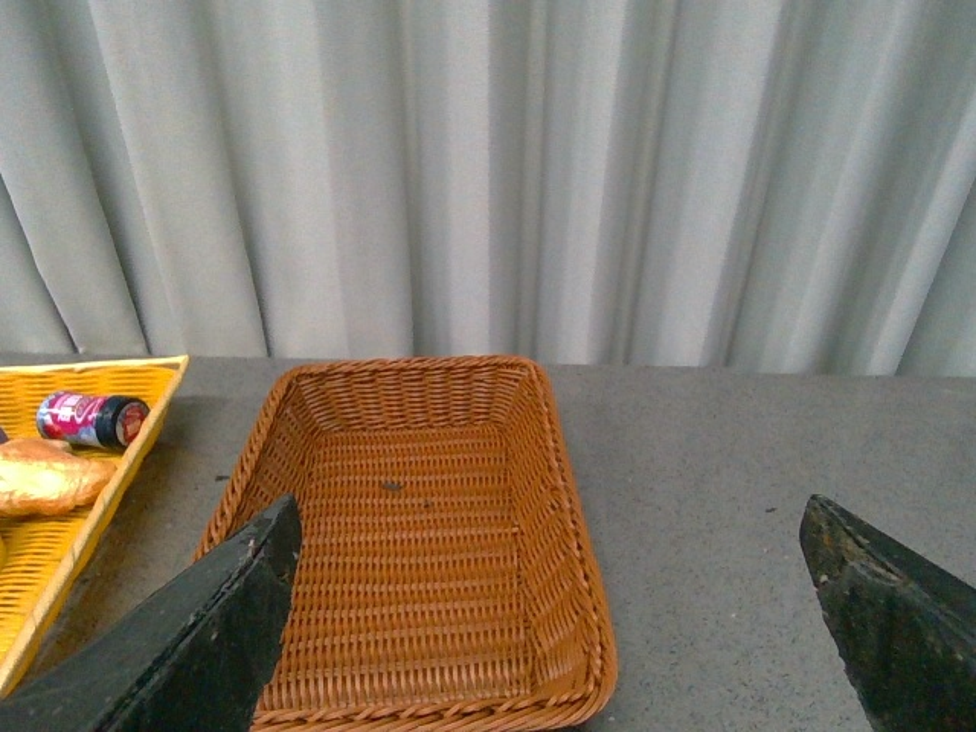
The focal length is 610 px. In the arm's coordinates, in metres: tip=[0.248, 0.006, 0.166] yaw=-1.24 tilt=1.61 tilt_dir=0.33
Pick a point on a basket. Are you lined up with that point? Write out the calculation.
Basket: pixel (449, 603)
Going straight down, the gripper lands: below the image
Error right in the image ≈ -0.041 m
Error up in the image ≈ 0.214 m
Image right, in the arm's axes = (cos(yaw), sin(yaw)) = (cos(-1.24), sin(-1.24)) = (0.325, -0.946)
Image up, in the arm's axes = (-sin(yaw), cos(yaw)) = (0.946, 0.325)
Move = error right × image right + error up × image up = -0.041 × (0.325, -0.946) + 0.214 × (0.946, 0.325) = (0.189, 0.108) m
Goal = tip + move = (0.248, 0.006) + (0.189, 0.108) = (0.437, 0.114) m
Length of the move = √(0.189² + 0.108²) = 0.218 m
Lined up (within 0.02 m)? 0.218 ≥ 0.02, so no
